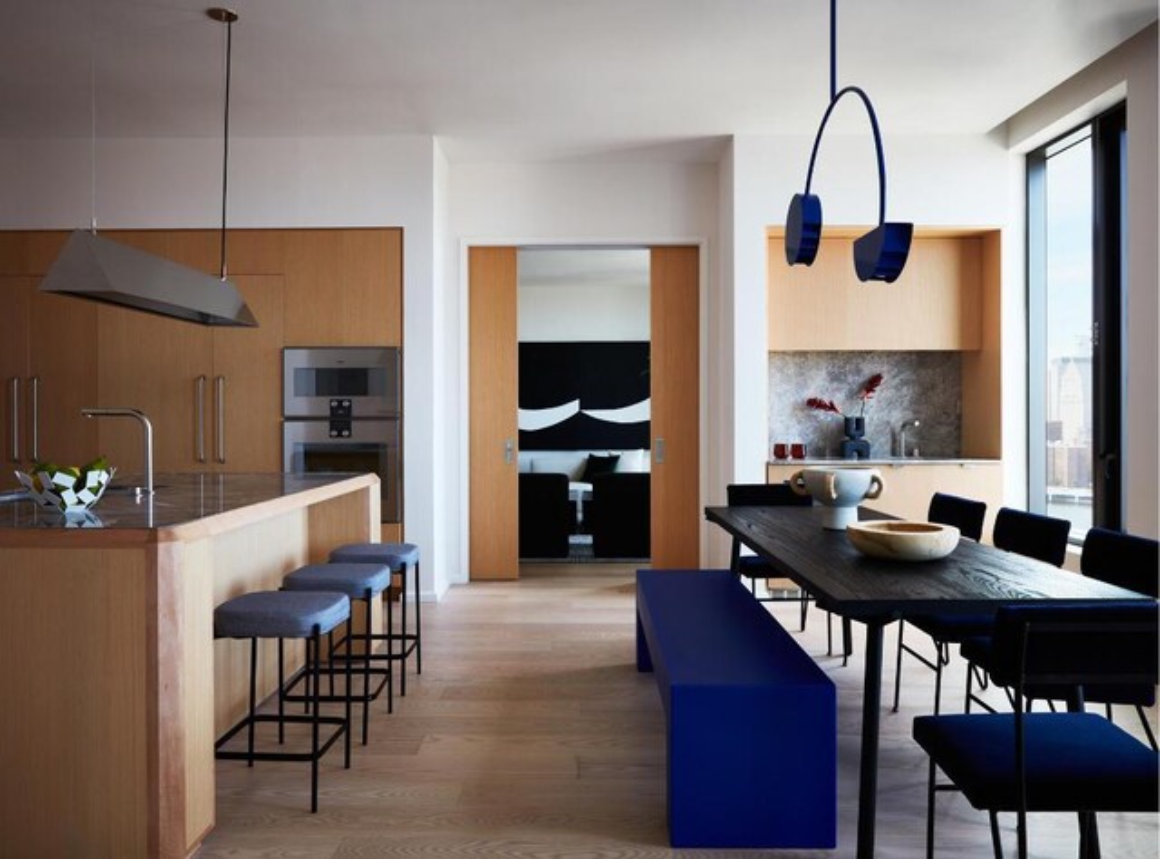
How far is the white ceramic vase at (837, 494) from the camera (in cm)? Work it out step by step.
Opposite edges: (789, 484), (883, 484)
Actual span ~ 32.6 cm
Apparent span = 883 - 789 = 94 px
Focal length ~ 830 px
Distance = focal length * actual span / apparent span = 830 * 32.6 / 94 = 287.9 cm
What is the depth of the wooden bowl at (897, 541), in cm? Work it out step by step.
Opposite edges: (846, 535), (958, 543)
Actual span ~ 30.7 cm
Apparent span = sqrt((958 - 846)**2 + (543 - 535)**2) = 112 px
Distance = focal length * actual span / apparent span = 830 * 30.7 / 112 = 227.5 cm
